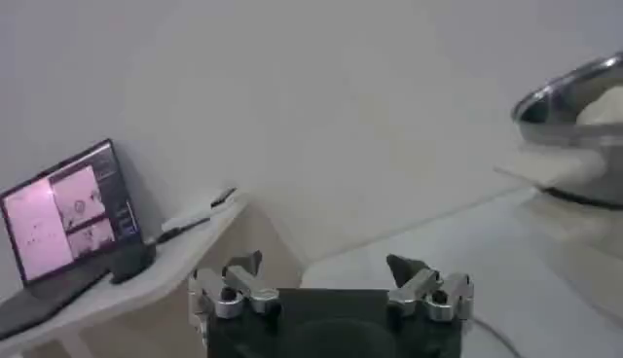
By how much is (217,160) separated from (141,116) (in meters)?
0.197

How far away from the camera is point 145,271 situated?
48.8 centimetres

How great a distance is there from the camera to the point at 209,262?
2.602ft

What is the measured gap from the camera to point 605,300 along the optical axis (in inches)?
12.42

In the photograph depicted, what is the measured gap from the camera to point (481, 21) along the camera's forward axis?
1.856ft

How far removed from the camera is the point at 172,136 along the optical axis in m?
0.719

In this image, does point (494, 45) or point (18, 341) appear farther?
point (494, 45)

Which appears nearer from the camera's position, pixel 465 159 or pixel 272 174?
pixel 465 159

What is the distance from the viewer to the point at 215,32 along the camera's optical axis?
2.107 ft

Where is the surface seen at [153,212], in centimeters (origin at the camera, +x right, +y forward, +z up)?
(-38.0, 77.9, -8.1)

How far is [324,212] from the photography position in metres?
0.719

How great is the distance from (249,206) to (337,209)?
0.201 m

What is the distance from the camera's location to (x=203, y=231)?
0.561 meters

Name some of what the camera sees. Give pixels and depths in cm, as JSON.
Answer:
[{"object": "laptop", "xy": [67, 210], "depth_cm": 74.7}]

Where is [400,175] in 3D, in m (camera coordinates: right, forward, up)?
(0.191, 0.670, 0.008)

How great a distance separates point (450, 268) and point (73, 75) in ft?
2.844

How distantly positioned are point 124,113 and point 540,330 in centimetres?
83.1

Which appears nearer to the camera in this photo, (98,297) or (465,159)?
(98,297)
